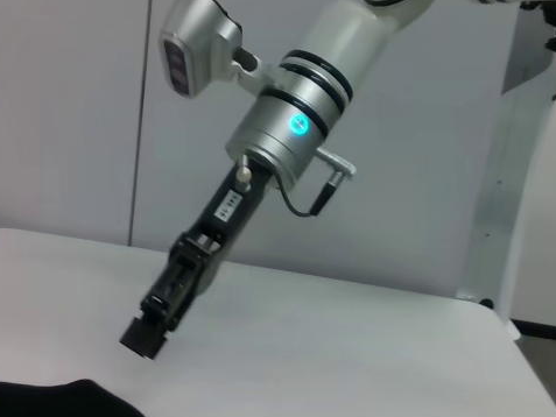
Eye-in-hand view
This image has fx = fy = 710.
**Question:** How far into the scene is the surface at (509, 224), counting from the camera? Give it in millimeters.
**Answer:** Approximately 2034 millimeters.

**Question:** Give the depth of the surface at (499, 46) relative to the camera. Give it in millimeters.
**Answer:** That's 767 millimeters.

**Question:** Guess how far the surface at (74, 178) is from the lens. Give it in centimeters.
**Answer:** 81.2 centimeters from the camera.

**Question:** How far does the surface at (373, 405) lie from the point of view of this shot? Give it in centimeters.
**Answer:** The camera is 53.7 centimeters from the surface at (373, 405).

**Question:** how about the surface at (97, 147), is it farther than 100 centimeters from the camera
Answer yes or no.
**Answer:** no

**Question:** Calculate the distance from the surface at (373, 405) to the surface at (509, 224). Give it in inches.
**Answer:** Looks like 63.3 inches.

